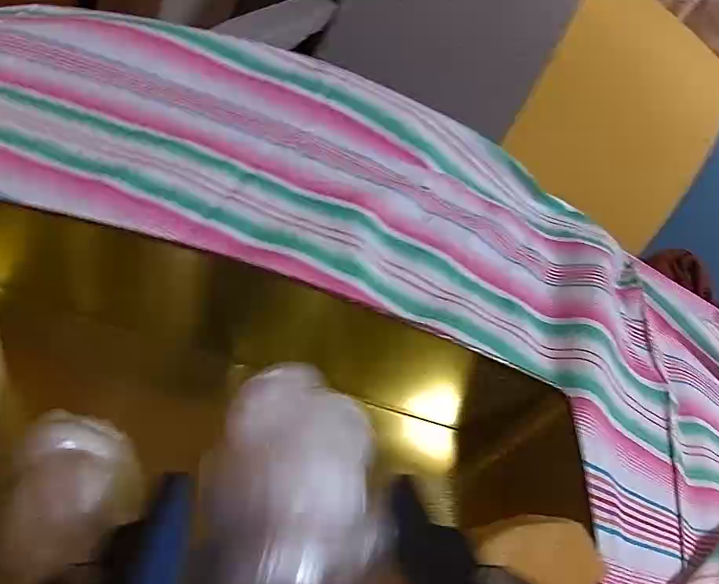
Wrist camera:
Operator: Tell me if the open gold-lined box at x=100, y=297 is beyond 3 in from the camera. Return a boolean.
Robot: true
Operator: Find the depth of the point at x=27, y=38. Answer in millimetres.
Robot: approx. 308 mm
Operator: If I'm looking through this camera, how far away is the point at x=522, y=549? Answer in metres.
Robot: approx. 0.116 m
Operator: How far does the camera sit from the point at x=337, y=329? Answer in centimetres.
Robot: approx. 17.9 cm
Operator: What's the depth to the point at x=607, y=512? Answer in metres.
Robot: approx. 0.220 m
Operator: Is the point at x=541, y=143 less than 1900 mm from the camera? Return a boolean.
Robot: true
